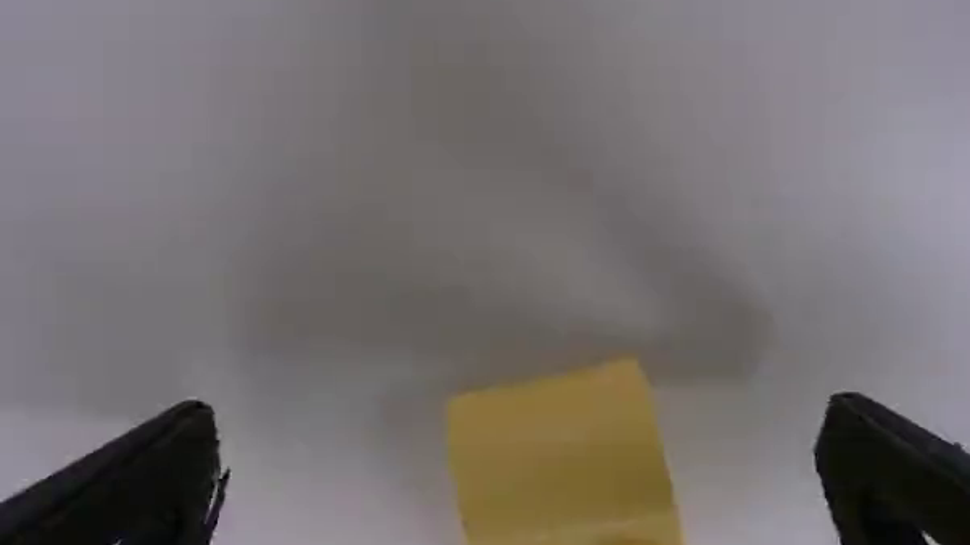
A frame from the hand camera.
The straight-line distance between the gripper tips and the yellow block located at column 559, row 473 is 0.8 cm.
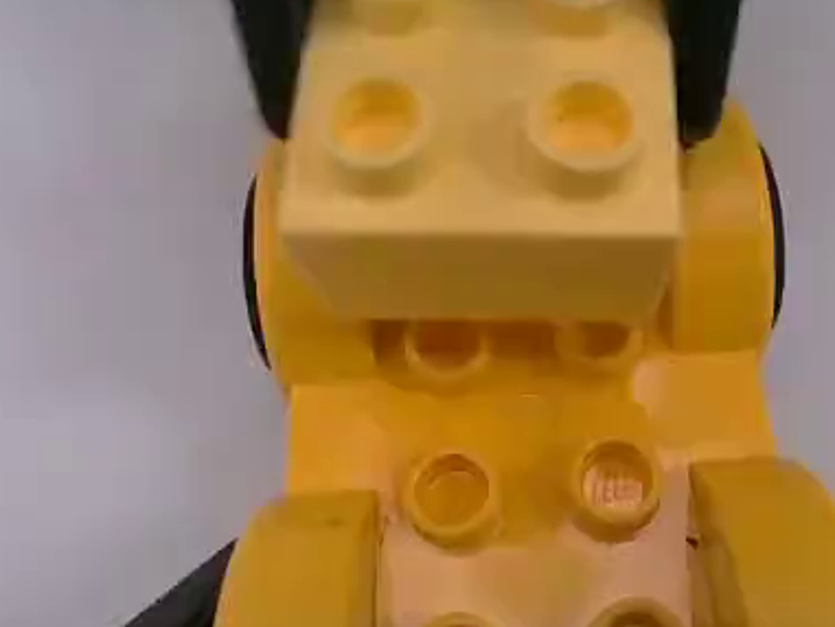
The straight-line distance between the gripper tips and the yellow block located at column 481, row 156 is 5.0 cm.
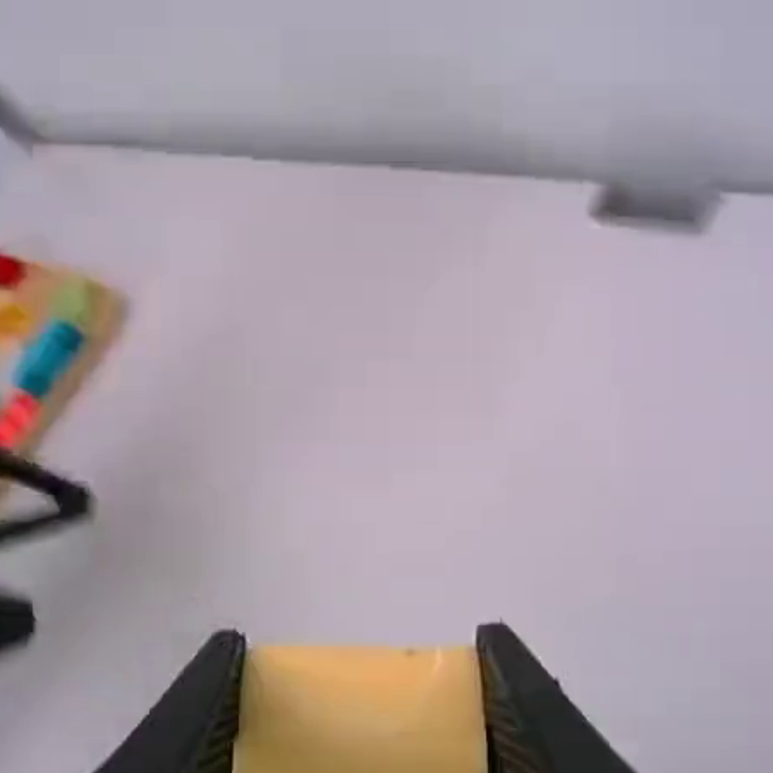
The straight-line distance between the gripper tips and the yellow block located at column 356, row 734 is 1.2 cm.
